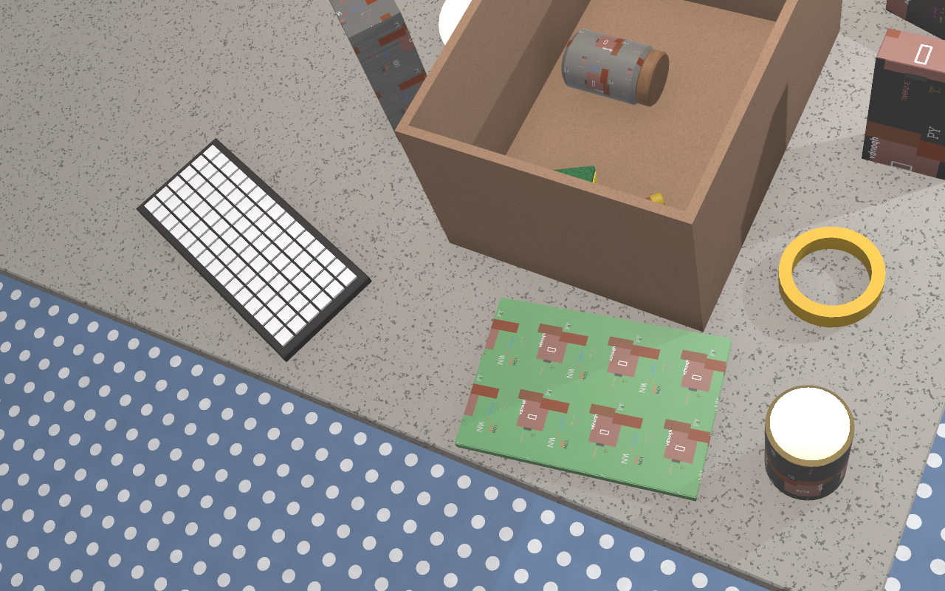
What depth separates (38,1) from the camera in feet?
5.23

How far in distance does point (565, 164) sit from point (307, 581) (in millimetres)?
1026

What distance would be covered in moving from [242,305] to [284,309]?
0.05 meters

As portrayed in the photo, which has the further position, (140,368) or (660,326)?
(140,368)

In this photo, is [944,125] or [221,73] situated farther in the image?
[221,73]

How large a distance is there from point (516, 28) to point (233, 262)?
1.360 feet

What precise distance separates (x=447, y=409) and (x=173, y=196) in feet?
1.48

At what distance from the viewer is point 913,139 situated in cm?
112.9

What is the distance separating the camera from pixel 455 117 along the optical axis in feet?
3.79

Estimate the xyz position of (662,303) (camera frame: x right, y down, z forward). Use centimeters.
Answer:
(19.1, 0.8, 113.3)

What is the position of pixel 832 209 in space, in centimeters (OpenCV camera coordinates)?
(37.5, -9.0, 117.8)

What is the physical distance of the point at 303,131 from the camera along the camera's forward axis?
4.533 ft

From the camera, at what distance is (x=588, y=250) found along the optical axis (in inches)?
43.45

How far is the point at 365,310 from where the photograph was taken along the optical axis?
124.9 cm

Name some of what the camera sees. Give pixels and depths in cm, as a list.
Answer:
- box (383,52): 121.0 cm
- can (808,442): 96.4 cm

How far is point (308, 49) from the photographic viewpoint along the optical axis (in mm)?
1440

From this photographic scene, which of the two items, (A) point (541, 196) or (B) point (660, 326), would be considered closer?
(A) point (541, 196)

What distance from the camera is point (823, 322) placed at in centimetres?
111.4
